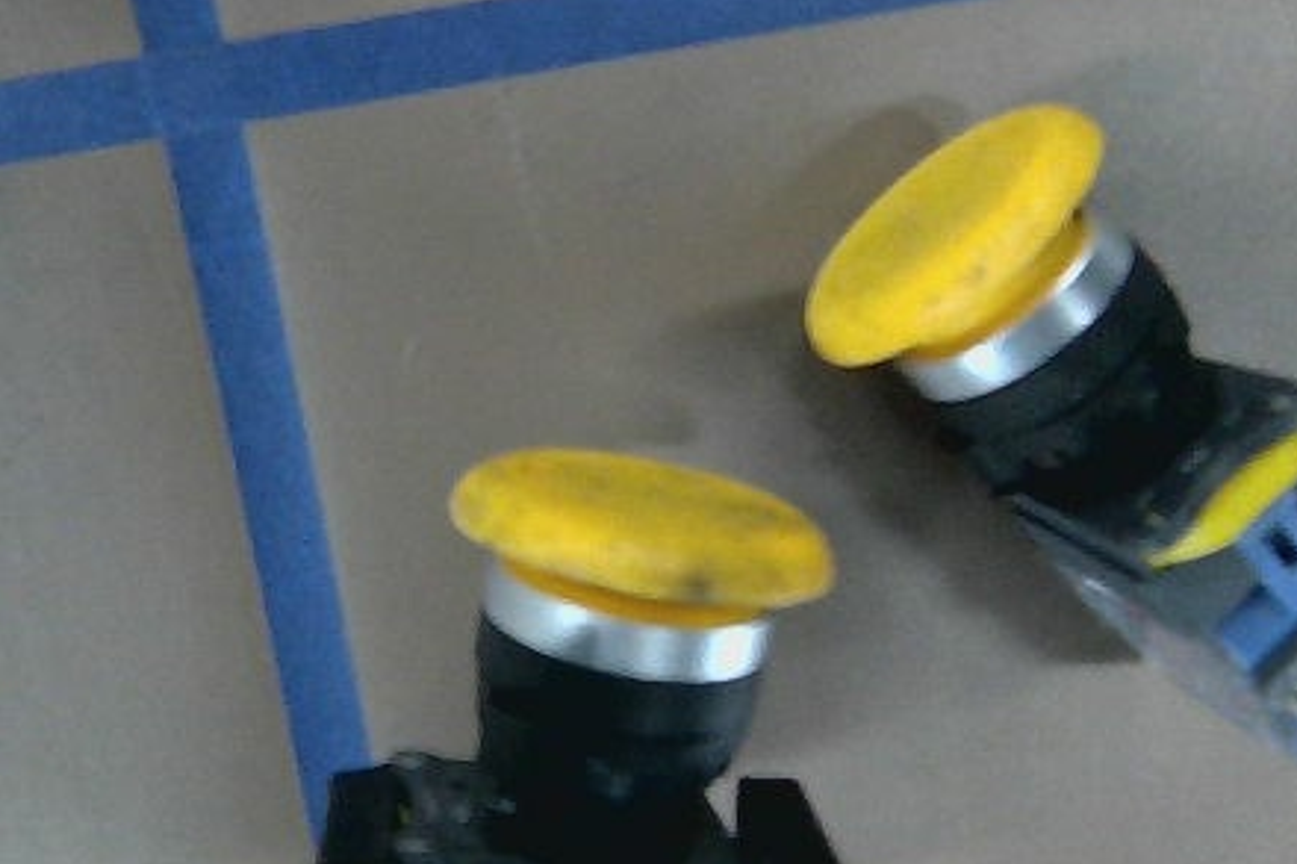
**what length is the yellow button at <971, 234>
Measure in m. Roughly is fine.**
0.04

